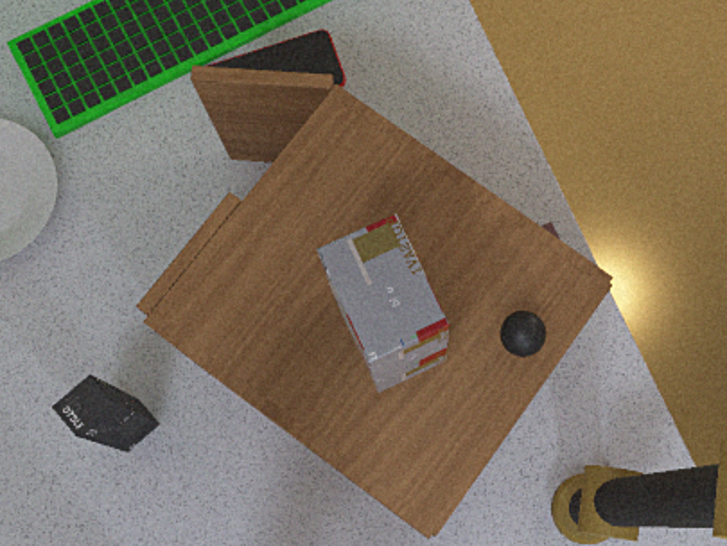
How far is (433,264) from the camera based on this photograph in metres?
1.034

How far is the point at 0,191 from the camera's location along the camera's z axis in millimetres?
1318

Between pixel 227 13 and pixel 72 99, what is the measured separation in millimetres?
198

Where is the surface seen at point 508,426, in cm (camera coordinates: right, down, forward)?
(12.5, 13.1, 99.8)

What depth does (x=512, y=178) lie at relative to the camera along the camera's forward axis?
1.295m

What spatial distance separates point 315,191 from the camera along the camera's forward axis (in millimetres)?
1055

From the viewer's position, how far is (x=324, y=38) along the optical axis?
52.58 inches

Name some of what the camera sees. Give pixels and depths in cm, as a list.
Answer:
- box [386, 302]: 84.9 cm
- keyboard [200, 8]: 134.2 cm
- ball [523, 333]: 97.6 cm

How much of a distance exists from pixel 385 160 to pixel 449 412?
0.234 meters

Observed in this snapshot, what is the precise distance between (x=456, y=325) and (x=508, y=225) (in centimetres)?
10.3

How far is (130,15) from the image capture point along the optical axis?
134.4cm

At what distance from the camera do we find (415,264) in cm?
85.5

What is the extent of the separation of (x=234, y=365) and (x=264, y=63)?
0.444 meters

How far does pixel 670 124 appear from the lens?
196.9 cm

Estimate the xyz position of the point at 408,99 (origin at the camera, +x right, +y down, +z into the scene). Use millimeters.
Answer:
(51, -197, 1322)
